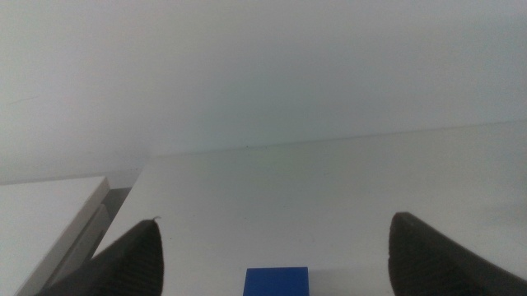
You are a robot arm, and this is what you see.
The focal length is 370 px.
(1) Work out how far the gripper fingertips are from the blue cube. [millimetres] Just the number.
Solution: 188
